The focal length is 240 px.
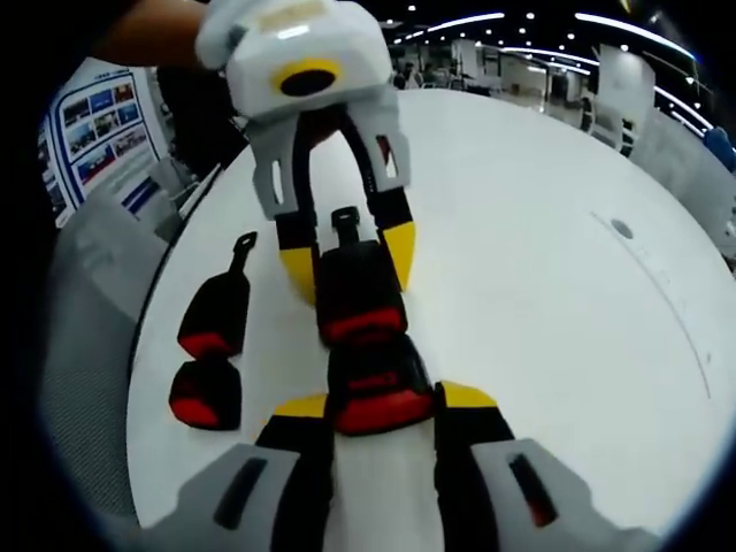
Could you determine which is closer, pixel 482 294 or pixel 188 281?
pixel 482 294

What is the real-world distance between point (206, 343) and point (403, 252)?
14.7 cm

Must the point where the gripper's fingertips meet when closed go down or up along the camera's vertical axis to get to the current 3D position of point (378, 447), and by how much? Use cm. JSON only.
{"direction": "down", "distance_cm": 2.5}

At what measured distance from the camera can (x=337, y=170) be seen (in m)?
0.332

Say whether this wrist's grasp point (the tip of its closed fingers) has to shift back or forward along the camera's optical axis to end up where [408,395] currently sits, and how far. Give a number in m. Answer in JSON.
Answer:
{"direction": "back", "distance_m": 0.027}

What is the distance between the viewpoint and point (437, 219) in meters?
0.222

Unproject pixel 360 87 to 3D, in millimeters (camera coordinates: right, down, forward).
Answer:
(-7, -88, 84)

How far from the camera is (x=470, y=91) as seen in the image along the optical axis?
3.890 meters

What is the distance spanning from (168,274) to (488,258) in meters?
0.377

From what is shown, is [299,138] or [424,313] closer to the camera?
[299,138]

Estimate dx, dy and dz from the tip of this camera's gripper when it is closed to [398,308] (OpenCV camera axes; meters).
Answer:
(0.008, -0.048, 0.003)

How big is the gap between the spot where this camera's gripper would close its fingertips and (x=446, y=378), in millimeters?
37

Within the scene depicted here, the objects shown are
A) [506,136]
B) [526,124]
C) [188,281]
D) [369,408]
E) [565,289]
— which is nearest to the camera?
[369,408]

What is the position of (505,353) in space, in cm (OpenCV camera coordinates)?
(7.9, 4.4, 12.9)

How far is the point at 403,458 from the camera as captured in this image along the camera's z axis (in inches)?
3.98

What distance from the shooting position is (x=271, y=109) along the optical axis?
0.270ft

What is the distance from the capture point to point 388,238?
0.144m

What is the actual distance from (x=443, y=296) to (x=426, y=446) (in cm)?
9.9

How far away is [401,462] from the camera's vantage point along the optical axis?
100 mm

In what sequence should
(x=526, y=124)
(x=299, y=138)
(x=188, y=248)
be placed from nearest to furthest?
(x=299, y=138), (x=188, y=248), (x=526, y=124)

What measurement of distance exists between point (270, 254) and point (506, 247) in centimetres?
21.8

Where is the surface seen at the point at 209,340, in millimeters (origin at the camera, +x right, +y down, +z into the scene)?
(-113, 40, 133)

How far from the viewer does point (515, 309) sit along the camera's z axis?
14.7cm

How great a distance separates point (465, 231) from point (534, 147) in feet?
1.161

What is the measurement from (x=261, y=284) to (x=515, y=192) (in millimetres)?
293

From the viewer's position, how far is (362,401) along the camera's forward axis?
98mm

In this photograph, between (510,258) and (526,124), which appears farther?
(526,124)
